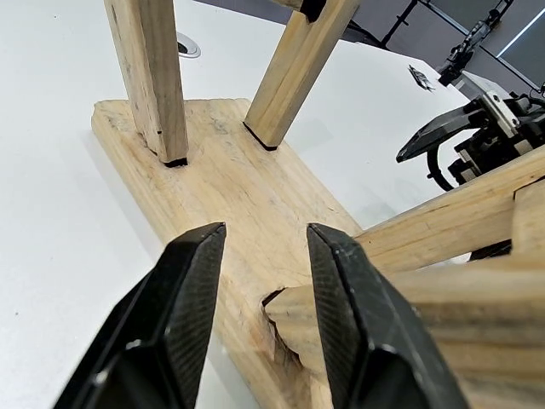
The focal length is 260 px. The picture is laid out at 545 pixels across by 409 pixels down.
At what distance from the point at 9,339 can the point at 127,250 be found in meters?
0.062

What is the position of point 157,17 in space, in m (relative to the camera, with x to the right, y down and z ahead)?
(-0.056, -0.097, 0.124)

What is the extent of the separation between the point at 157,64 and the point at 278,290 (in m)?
0.141

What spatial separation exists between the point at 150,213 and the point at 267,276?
8.6cm

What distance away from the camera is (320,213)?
0.729 ft

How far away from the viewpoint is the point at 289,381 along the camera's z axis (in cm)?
13.1

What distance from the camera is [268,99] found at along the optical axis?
0.226 metres

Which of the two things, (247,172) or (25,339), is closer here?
(25,339)

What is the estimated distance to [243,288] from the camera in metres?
0.145

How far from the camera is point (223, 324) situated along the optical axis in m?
0.139

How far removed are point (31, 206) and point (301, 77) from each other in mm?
201

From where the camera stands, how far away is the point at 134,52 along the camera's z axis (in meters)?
0.134

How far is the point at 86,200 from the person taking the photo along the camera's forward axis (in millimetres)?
162

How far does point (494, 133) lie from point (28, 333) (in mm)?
333

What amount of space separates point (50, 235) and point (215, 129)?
5.47 inches

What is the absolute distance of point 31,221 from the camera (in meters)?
0.142

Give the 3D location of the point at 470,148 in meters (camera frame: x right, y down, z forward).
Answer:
(0.176, -0.062, 0.230)

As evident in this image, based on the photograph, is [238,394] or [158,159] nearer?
[238,394]

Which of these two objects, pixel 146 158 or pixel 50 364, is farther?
pixel 146 158

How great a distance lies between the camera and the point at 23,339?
11.1cm

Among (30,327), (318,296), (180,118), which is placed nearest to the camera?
(318,296)

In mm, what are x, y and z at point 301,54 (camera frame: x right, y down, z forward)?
(21, -127, 201)

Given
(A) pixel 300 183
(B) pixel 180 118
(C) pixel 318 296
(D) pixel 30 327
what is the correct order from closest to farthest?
(C) pixel 318 296, (D) pixel 30 327, (B) pixel 180 118, (A) pixel 300 183
